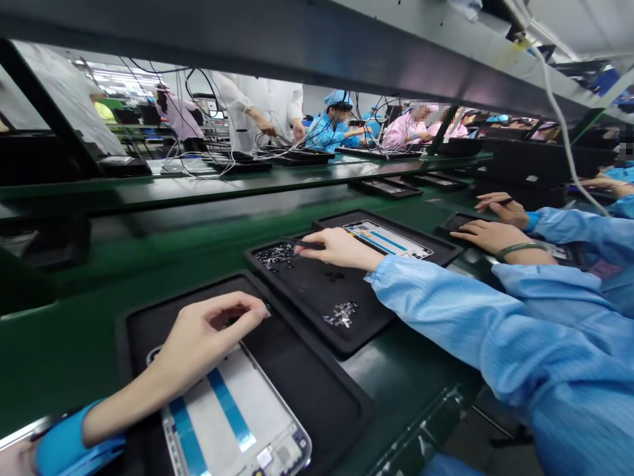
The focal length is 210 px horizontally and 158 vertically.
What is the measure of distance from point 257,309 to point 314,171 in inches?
42.46

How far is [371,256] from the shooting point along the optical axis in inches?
11.02

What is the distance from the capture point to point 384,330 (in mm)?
257

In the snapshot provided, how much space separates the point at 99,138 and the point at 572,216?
6.145 feet

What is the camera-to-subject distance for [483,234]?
42.3cm

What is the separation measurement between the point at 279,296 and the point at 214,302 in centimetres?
9.8

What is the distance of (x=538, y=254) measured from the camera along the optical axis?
332 mm

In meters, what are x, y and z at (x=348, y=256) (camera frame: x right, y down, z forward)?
(0.044, 0.034, 0.287)

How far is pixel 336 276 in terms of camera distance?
0.321m

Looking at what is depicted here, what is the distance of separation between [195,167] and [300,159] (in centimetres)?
51.5

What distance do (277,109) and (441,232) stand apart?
1456 millimetres

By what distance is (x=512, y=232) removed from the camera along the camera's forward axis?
15.49 inches

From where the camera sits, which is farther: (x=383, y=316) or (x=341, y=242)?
(x=341, y=242)

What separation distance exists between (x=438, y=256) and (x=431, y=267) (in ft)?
0.440

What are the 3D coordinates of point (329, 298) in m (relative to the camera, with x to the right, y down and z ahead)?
(0.016, 0.107, 0.281)

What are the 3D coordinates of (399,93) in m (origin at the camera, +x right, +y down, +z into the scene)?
(0.428, -0.992, 1.058)

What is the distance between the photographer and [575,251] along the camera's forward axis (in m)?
0.435

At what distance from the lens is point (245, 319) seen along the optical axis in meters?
0.176

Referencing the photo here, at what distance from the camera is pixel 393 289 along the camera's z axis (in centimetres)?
24.2
